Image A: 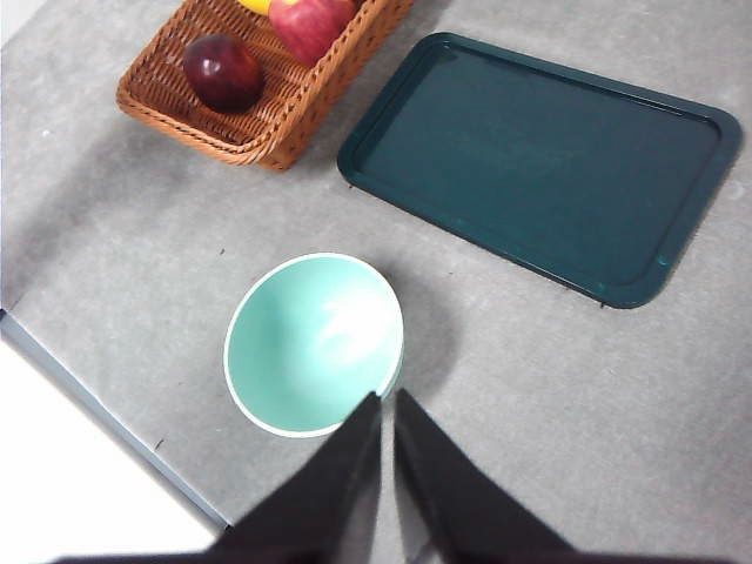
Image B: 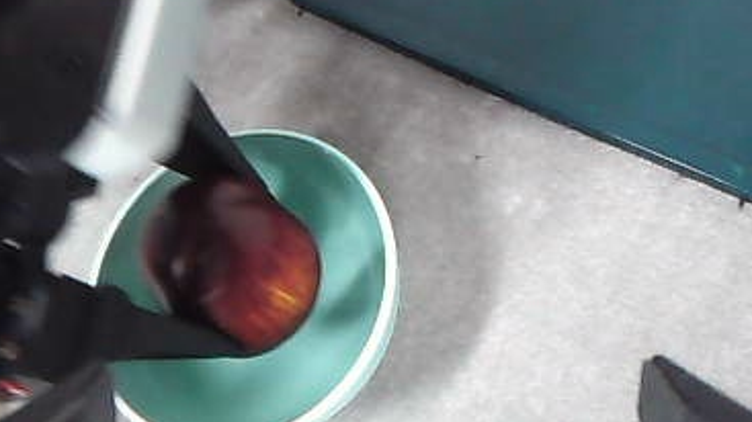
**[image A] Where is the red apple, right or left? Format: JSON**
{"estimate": "left"}

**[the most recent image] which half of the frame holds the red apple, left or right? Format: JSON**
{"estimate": "left"}

